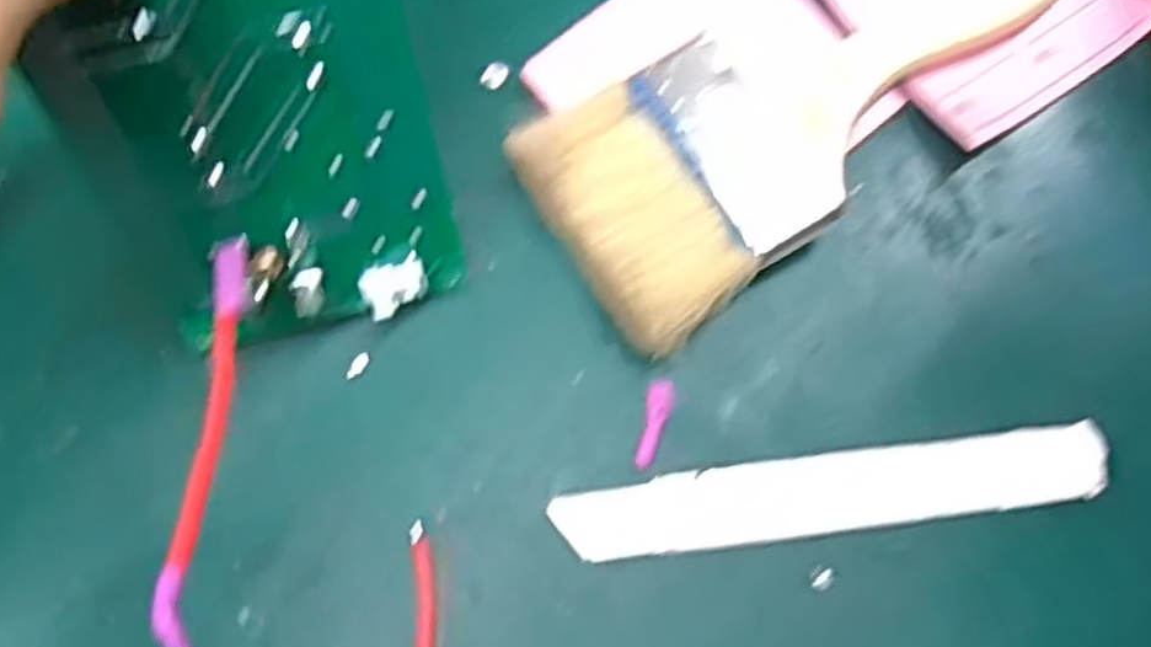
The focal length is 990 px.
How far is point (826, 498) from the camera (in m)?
0.28
